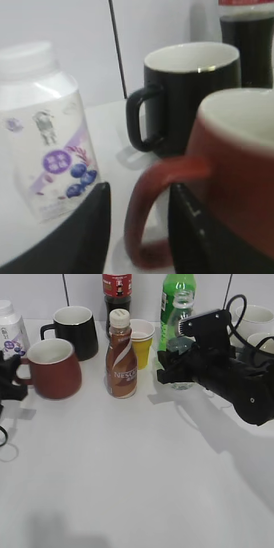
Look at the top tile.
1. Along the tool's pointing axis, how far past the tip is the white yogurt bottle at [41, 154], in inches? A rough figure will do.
The white yogurt bottle at [41, 154]: 3 in.
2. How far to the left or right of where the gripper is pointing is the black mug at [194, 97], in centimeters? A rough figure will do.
5 cm right, approximately.
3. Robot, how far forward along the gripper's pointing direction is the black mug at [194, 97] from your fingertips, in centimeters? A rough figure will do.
Roughly 11 cm ahead of the tips.
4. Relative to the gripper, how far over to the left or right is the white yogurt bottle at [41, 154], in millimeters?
64 mm left.
